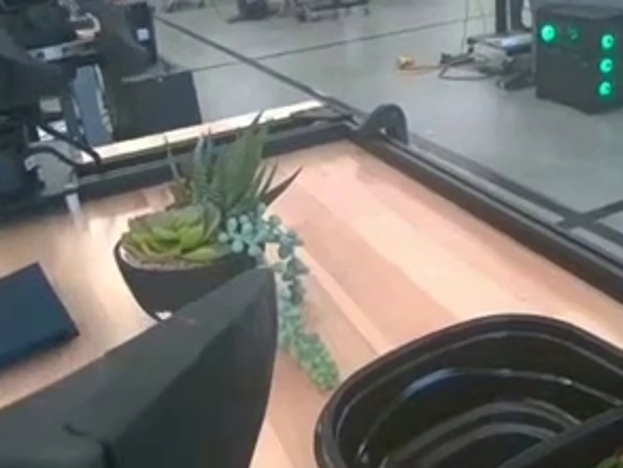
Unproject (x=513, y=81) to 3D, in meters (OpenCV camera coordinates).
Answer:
(1.077, -0.810, 3.553)

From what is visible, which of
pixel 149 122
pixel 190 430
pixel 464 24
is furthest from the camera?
pixel 464 24

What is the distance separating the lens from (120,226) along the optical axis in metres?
0.678

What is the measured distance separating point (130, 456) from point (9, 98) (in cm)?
51.7

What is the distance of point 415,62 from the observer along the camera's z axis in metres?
3.956

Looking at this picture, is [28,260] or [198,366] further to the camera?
[28,260]

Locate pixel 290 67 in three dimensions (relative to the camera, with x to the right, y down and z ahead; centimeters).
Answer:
(-11.0, -95.8, 398.0)

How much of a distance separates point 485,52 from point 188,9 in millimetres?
2015

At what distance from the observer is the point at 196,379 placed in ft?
0.266

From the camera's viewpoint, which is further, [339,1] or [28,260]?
[339,1]

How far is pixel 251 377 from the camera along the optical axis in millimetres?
99

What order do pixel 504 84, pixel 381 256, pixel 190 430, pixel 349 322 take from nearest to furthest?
pixel 190 430, pixel 349 322, pixel 381 256, pixel 504 84

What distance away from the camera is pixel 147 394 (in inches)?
2.83

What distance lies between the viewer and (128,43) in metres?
0.574

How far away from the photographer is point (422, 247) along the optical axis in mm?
552

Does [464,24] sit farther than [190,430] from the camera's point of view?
Yes

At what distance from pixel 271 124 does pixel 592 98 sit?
2.597 metres

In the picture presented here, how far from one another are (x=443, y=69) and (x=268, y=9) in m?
1.404

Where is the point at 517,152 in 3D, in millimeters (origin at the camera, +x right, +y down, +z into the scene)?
(855, -339, 2771)

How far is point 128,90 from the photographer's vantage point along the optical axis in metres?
2.394

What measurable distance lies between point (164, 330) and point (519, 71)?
12.324 feet

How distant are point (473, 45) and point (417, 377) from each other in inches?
148.10

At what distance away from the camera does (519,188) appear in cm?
247.1
